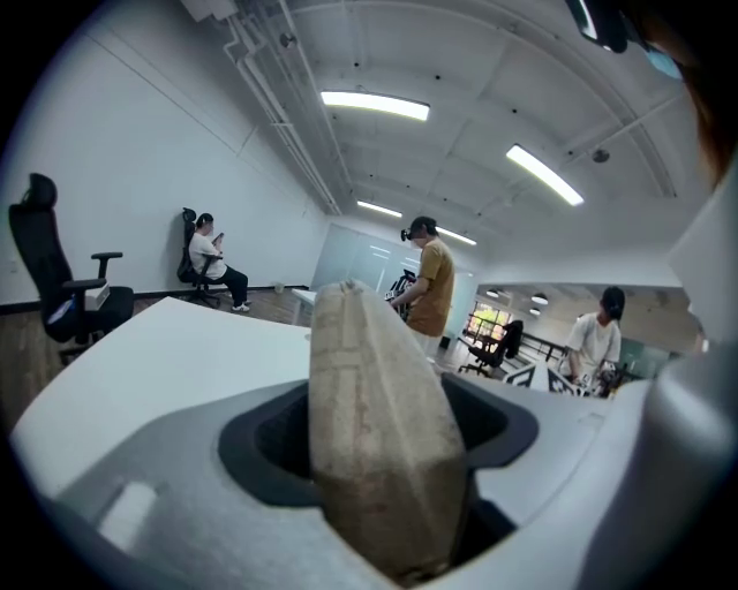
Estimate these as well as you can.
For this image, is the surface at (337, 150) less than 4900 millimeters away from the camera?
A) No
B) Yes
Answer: B
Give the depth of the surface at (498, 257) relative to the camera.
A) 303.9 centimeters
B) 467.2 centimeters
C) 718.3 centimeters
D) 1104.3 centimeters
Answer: B
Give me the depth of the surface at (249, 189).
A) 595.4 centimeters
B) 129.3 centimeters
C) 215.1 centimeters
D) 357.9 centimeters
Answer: C
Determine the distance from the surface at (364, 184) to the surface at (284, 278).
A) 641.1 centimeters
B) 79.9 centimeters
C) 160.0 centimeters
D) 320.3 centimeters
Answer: D
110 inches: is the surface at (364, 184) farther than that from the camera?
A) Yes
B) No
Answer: A
